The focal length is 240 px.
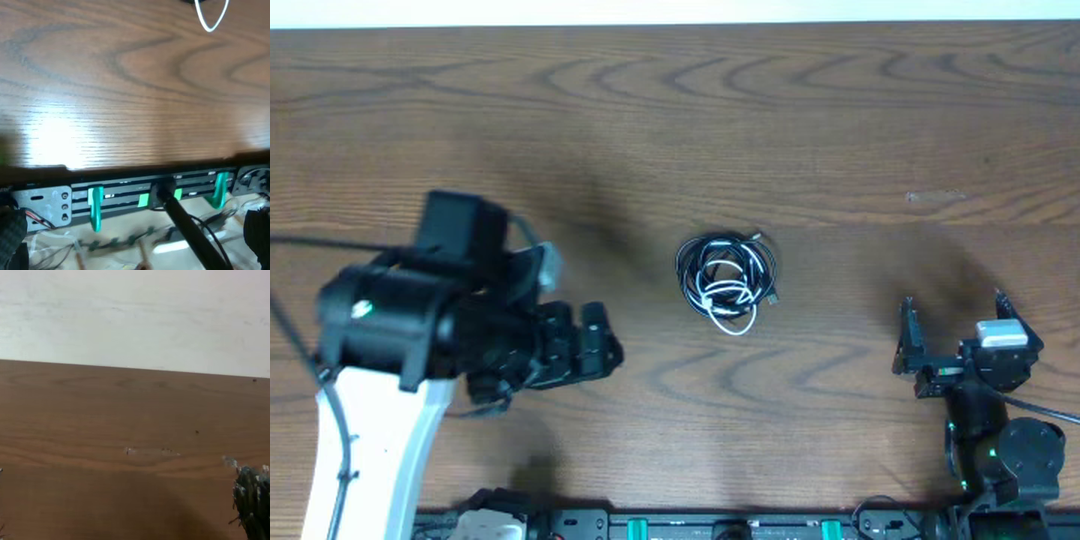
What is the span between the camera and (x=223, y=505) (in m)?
0.297

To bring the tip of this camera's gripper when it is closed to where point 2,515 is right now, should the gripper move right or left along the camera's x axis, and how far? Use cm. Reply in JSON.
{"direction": "left", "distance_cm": 13.1}

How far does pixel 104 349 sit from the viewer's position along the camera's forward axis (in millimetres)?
590

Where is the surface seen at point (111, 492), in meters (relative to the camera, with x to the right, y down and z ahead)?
(-0.029, 0.105, 0.292)

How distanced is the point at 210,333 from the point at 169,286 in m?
0.145

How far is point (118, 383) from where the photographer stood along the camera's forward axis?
0.540 metres

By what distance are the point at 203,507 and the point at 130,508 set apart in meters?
0.086

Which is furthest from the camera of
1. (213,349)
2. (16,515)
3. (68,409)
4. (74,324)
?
(213,349)

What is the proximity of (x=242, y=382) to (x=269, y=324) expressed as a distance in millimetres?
139

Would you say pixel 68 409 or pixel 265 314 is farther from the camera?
pixel 265 314

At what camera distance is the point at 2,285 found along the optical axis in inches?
19.91

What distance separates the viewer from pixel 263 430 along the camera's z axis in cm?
44.2

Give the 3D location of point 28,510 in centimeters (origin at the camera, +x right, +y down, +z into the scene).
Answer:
(-11.6, 11.5, 25.5)

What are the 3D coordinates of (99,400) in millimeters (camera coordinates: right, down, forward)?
(-70, -8, 468)

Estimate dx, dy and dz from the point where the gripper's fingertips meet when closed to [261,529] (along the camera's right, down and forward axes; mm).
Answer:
(50, 4, -14)

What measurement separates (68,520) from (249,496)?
0.220m

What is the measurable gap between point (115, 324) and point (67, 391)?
197mm

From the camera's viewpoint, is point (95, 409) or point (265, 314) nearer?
point (95, 409)

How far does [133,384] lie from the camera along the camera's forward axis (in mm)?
544

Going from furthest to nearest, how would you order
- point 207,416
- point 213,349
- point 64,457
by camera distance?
point 213,349
point 207,416
point 64,457

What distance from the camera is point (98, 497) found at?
0.927ft

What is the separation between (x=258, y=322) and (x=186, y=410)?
0.287 meters

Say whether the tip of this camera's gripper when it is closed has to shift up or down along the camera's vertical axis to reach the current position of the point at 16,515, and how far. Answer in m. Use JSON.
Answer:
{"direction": "down", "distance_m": 0.084}

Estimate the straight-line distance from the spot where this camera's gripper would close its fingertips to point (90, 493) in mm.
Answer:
208

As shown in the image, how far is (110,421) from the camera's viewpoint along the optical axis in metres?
0.416

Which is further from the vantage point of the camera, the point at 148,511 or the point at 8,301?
the point at 8,301

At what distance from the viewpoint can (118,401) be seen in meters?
0.473
